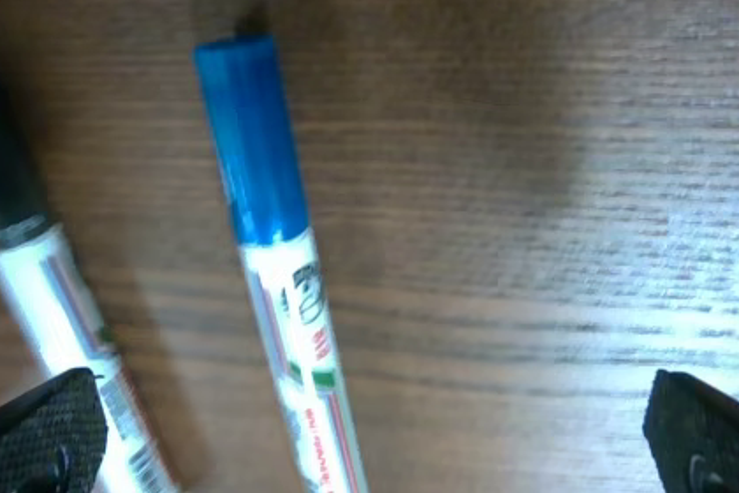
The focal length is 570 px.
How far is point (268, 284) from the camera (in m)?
0.117
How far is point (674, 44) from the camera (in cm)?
10.3
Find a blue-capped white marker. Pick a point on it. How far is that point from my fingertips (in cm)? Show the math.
Where the fingertips would meet: pixel (379, 397), depth: about 9.5 cm
Blue-capped white marker: pixel (238, 64), depth: about 10.0 cm
Ahead = object depth - fingertip depth = 10.0 - 9.5 = 0.5 cm
Right of the fingertips: about -2.5 cm
Down from the fingertips: about -5.6 cm
Straight-line distance = sqrt(ahead^2 + right^2 + down^2) = sqrt(0.5^2 + (-2.5)^2 + (-5.6)^2) = 6.2 cm
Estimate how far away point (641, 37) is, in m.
0.103
